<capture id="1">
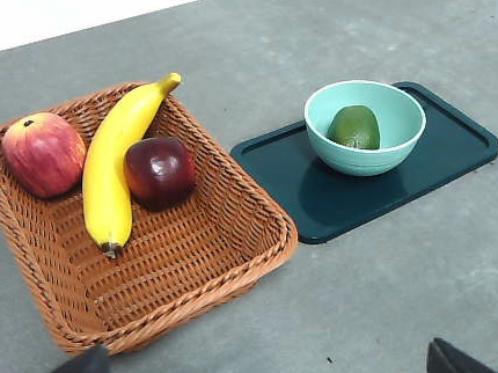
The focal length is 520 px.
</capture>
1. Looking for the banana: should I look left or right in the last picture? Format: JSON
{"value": "left"}
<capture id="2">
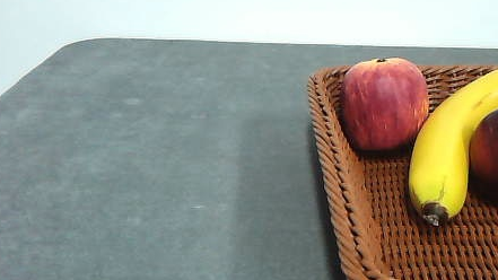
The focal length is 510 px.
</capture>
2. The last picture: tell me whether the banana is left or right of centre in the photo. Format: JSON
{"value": "right"}
